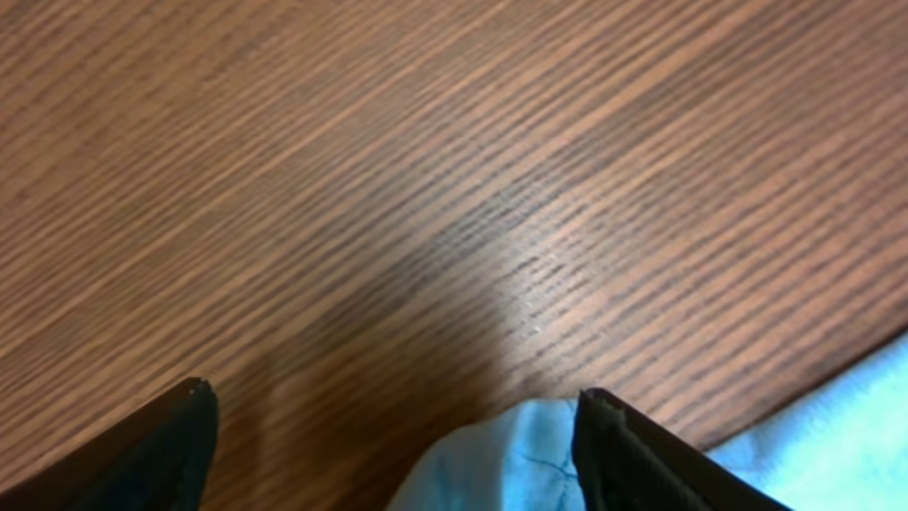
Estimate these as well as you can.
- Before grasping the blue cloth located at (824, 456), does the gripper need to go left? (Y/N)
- N
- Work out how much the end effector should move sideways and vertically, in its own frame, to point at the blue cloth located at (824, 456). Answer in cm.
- 10.2cm right, 3.2cm down
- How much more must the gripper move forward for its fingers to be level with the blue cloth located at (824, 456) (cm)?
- 1.6cm
